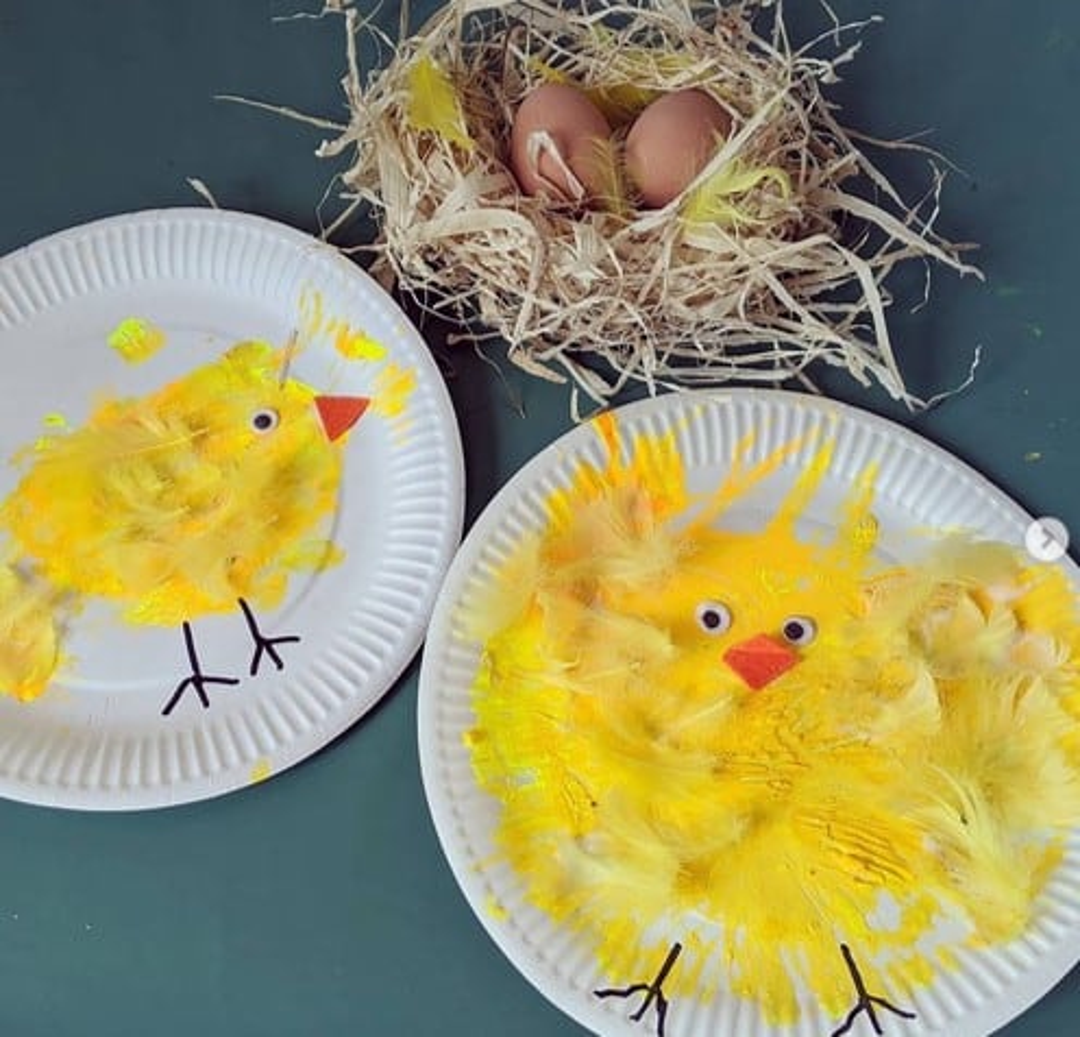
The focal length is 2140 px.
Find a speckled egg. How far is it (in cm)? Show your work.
Location: (562, 138)
Endpoints: (556, 83), (560, 199)
Size in the image = √((560 − 556)² + (199 − 83)²) = 116 px
True size ≈ 4.9 cm
Distance = focal length × true size ÷ size in the image = 2140 × 4.9 ÷ 116 = 90.4 cm
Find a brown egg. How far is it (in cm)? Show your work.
Location: (673, 144)
Endpoints: (641, 197), (706, 94)
Size in the image = √((706 − 641)² + (197 − 94)²) = 122 px
True size ≈ 5.2 cm
Distance = focal length × true size ÷ size in the image = 2140 × 5.2 ÷ 122 = 91.2 cm
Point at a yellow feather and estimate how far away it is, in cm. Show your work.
Location: (734, 194)
Endpoints: (680, 214), (789, 177)
Size in the image = √((789 − 680)² + (214 − 177)²) = 115 px
True size ≈ 4.8 cm
Distance = focal length × true size ÷ size in the image = 2140 × 4.8 ÷ 115 = 89.3 cm
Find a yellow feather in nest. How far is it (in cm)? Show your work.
Location: (436, 103)
Endpoints: (414, 62), (464, 149)
Size in the image = √((464 − 414)² + (149 − 62)²) = 100 px
True size ≈ 4.3 cm
Distance = focal length × true size ÷ size in the image = 2140 × 4.3 ÷ 100 = 92.0 cm
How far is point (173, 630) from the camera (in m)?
0.946
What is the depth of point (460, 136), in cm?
90.7
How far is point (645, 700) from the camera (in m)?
0.913
